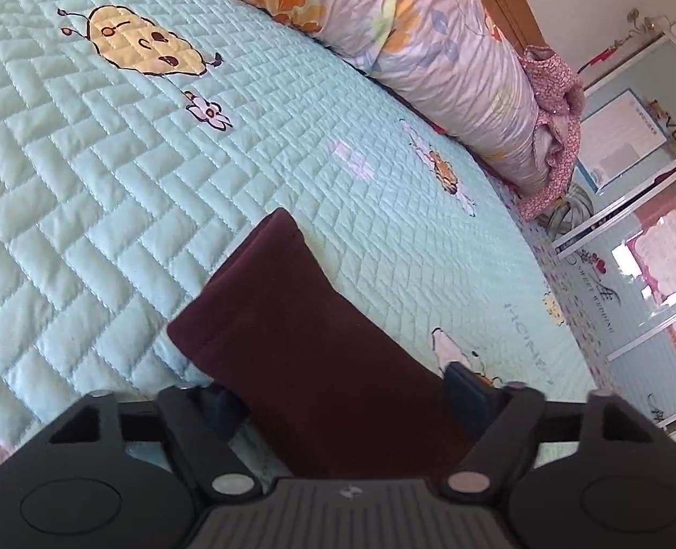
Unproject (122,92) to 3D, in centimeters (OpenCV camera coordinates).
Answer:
(-11.1, -9.3, 16.7)

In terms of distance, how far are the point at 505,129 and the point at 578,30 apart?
4.212 ft

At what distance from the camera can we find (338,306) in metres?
0.195

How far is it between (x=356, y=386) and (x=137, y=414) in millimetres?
111

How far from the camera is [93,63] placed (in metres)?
0.159

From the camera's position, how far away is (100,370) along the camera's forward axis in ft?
0.342

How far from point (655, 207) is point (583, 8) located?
1.156 meters

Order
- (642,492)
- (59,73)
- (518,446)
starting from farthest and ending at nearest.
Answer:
(59,73) → (518,446) → (642,492)

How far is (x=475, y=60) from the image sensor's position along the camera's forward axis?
0.607 metres

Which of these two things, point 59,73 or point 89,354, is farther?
point 59,73

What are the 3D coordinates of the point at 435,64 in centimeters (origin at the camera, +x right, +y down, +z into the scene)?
(15.4, -33.6, 56.0)

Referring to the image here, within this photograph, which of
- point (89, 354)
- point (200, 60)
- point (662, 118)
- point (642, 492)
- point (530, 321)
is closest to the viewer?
point (642, 492)

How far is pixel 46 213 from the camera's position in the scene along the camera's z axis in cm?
11.0

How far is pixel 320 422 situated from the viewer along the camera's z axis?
0.154m

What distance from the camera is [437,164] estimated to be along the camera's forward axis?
55.7 cm

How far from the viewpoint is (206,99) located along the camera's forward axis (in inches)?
8.75

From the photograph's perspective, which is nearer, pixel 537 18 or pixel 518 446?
pixel 518 446

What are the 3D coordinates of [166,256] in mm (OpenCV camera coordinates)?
(-67, -7, 145)

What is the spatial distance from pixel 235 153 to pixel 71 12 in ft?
0.481

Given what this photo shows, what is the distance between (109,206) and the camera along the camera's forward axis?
13.4cm

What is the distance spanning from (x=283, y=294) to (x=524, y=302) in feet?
1.549

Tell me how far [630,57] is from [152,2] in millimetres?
2659

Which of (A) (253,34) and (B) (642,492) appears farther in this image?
(A) (253,34)
